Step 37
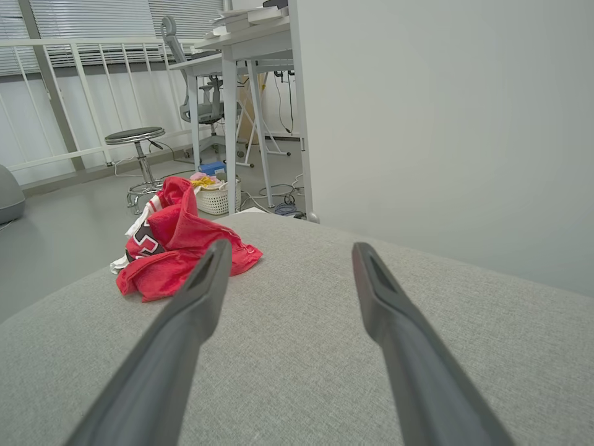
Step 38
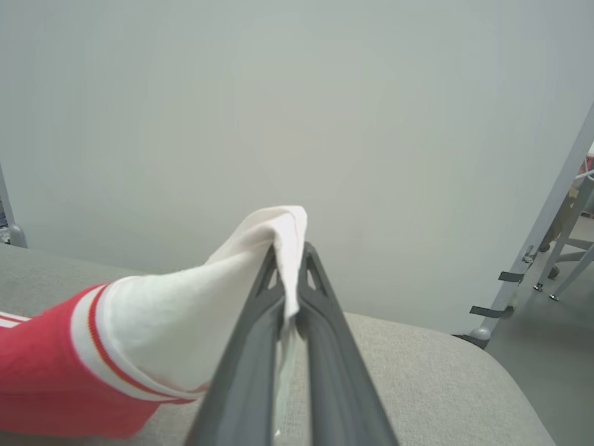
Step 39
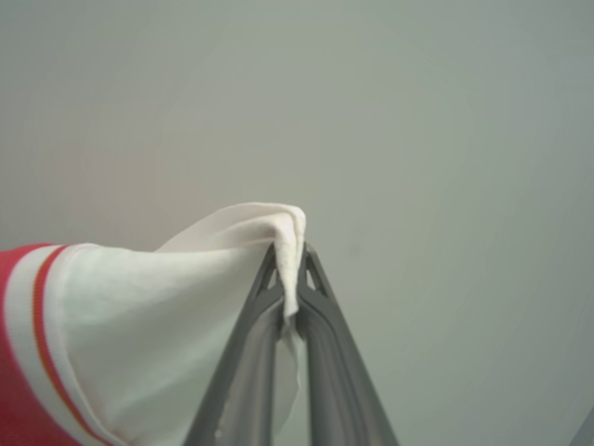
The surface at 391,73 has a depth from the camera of twenty-six centimetres.
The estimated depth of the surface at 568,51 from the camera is twenty-seven centimetres.
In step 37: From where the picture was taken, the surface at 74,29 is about two hundred twenty-five centimetres away.
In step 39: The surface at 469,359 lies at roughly thirty-two centimetres from the camera.
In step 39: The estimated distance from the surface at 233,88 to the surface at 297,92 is five centimetres.
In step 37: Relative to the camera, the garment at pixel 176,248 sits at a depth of thirty-seven centimetres.
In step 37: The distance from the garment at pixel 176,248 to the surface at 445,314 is thirty-one centimetres.
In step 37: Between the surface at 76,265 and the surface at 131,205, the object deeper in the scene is the surface at 131,205.
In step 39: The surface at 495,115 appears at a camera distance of twenty-seven centimetres.
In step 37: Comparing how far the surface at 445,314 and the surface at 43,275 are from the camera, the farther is the surface at 43,275.
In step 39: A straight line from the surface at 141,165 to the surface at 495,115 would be thirty-two centimetres long.
